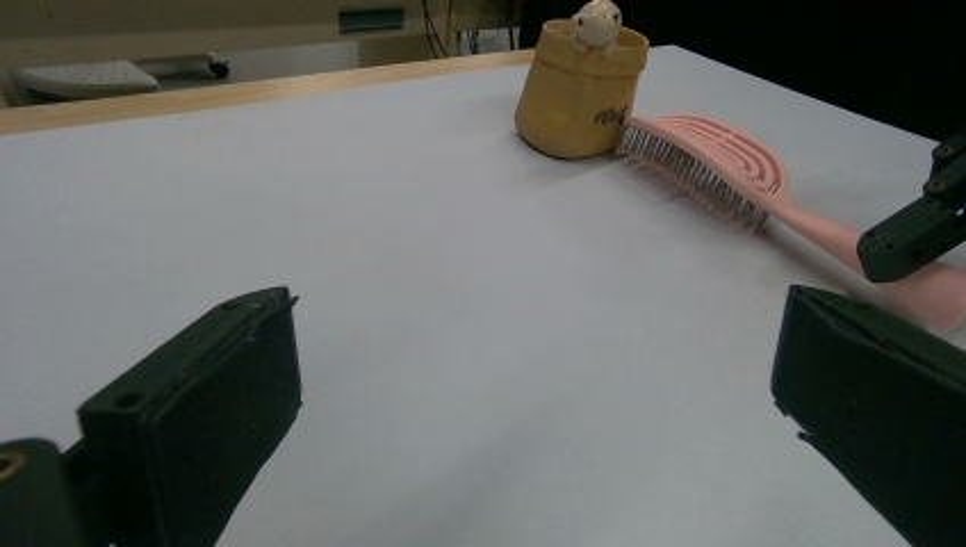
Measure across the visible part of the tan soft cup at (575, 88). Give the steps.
Physical size ≈ 7.5 cm
Edges: (529, 74), (632, 105)
Size in pixels = √((632 − 529)² + (105 − 74)²) = 108 px
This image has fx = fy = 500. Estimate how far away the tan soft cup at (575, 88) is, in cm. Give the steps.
Depth = focal length × physical size / size in pixels = 500 × 7.5 / 108 = 34.7 cm
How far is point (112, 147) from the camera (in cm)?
29.4
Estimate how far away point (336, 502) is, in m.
0.152
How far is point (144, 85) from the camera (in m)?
1.548
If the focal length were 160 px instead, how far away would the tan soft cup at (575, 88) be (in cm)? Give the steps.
Depth = focal length × physical size / size in pixels = 160 × 7.5 / 108 = 11.1 cm
